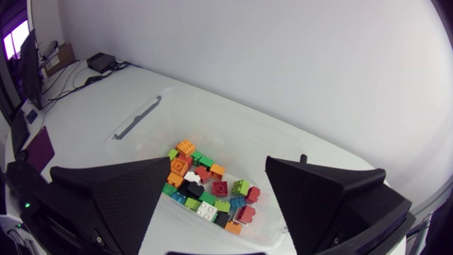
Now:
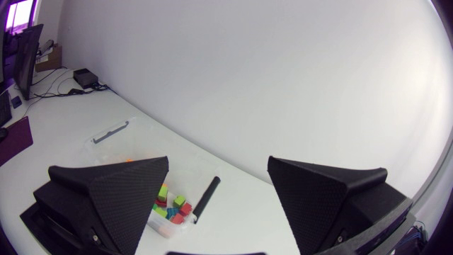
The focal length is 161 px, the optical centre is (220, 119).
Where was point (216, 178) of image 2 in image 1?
[302, 155]
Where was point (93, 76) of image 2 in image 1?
[109, 57]
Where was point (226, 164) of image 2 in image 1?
[285, 126]
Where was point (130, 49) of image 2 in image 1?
[144, 14]
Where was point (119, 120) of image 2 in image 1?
[148, 97]
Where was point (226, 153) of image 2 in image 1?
[283, 112]
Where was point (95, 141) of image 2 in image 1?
[118, 137]
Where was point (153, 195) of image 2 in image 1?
on the gripper
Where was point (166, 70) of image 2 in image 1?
[195, 25]
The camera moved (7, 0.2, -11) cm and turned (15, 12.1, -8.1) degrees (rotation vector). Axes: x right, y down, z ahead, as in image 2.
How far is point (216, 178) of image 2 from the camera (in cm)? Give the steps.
Same point in image 1: (302, 155)
Lens distortion: too large to triangulate
Depth by eye ≈ 31.5 cm
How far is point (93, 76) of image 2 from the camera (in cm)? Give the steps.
Same point in image 1: (109, 57)
Lens distortion: too large to triangulate
Depth by eye ≈ 75.3 cm
